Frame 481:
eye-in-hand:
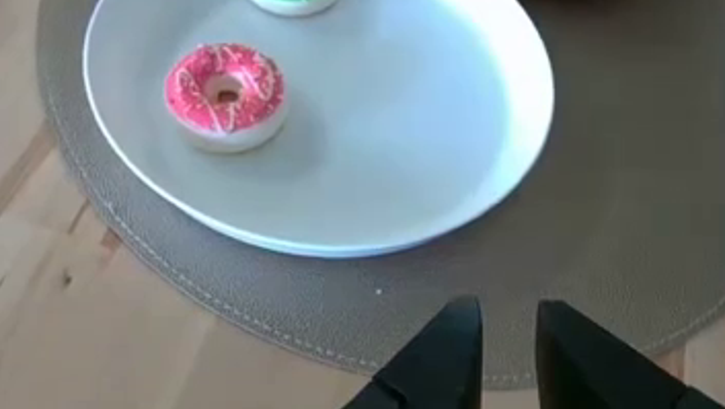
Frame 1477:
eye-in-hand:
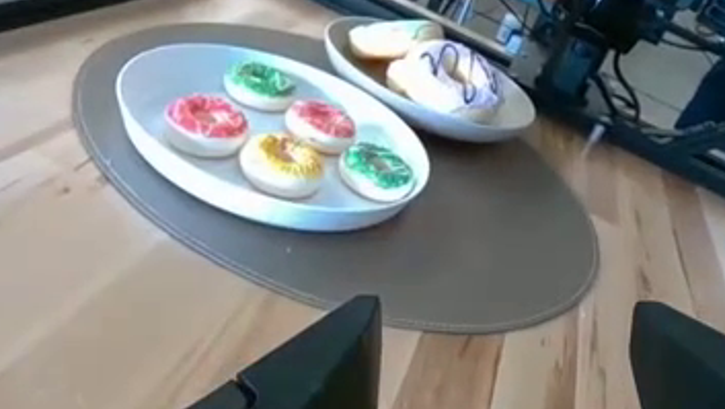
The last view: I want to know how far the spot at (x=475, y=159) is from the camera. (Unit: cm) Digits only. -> 56.1
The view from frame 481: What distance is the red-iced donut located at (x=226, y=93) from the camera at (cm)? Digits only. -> 29.5
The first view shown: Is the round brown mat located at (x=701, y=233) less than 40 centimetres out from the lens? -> Yes
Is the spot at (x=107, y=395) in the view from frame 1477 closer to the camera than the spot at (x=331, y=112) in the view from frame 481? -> Yes
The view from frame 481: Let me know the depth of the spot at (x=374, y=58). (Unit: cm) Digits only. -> 33.1
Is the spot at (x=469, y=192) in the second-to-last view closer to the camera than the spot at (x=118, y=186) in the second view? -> Yes
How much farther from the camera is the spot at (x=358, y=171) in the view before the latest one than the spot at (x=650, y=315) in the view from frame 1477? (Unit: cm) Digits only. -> 19.8
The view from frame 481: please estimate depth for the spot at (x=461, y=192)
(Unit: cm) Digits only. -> 28.7
